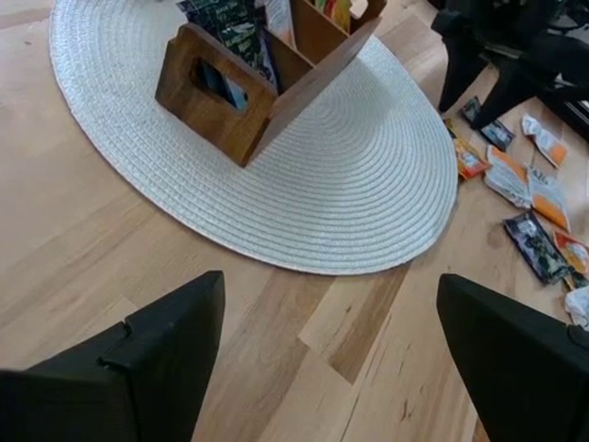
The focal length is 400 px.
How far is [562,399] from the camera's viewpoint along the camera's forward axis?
0.063 meters

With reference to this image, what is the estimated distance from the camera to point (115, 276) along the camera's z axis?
20.9cm

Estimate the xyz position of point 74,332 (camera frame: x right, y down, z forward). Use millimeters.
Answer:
(-104, 52, 188)

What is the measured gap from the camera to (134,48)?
0.980 feet

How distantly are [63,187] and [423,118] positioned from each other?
1.178 feet

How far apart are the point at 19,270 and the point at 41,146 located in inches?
3.04

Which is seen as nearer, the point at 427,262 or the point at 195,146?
the point at 195,146

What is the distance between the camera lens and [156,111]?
0.910 ft

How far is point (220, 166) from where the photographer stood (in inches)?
10.91

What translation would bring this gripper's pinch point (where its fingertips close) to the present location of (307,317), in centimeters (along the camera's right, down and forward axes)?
(-0.5, 4.0, 13.7)

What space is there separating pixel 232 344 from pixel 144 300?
0.053 m

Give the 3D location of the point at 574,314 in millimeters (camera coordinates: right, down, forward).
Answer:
(267, 89, 367)

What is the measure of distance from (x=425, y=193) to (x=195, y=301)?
31.8 cm

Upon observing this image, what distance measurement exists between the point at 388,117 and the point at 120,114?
257mm

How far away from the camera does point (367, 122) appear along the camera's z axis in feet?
1.262

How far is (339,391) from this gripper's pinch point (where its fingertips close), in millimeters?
145

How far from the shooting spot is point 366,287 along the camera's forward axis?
0.913 feet

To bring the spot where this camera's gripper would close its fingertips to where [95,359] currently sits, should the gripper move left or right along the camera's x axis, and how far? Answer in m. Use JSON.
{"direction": "left", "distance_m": 0.043}

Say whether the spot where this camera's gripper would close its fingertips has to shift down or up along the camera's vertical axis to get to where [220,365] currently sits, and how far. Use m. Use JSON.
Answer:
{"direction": "down", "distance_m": 0.056}

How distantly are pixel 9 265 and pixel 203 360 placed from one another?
0.154 m

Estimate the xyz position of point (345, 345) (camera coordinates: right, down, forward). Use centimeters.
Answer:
(3.2, 7.8, 24.7)

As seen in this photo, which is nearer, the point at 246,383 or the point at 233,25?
the point at 246,383

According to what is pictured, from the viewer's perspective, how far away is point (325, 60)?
30.9 cm

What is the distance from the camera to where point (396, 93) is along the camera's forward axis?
44.0 cm

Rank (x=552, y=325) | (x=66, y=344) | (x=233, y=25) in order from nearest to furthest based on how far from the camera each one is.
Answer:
(x=552, y=325) → (x=66, y=344) → (x=233, y=25)

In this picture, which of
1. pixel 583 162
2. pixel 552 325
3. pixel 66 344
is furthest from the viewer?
pixel 583 162

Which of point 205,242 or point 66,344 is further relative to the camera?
point 205,242
